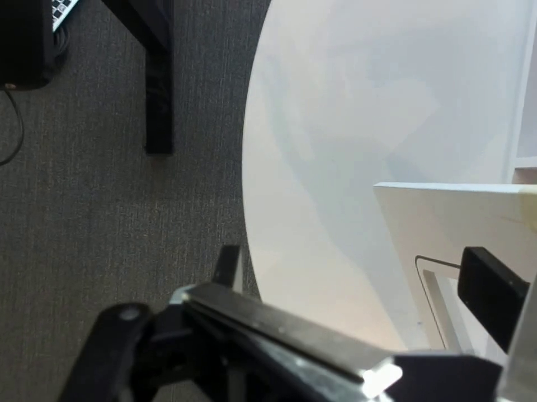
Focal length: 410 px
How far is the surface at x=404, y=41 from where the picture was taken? Roughly 40.9 centimetres from the viewpoint.
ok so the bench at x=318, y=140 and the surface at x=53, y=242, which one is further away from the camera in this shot The surface at x=53, y=242 is farther.
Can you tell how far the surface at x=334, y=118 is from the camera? 41.3 centimetres.
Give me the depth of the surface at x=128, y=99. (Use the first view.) Looks like 112.8 centimetres.
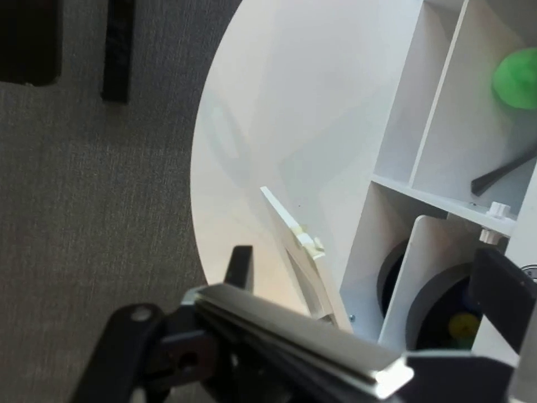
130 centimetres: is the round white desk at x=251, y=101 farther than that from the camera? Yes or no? No
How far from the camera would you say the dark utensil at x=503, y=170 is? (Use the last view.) Maybe 48.2 centimetres.
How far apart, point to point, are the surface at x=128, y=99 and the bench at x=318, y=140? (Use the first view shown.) About 86.2 centimetres apart.
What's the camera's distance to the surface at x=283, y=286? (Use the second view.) Its depth is about 65.6 centimetres.
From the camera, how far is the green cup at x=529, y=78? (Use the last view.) Somewhere near 42.0 centimetres.
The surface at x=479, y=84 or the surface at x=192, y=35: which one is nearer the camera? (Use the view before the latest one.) The surface at x=479, y=84.
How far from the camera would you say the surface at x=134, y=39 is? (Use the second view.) About 122.3 centimetres from the camera.
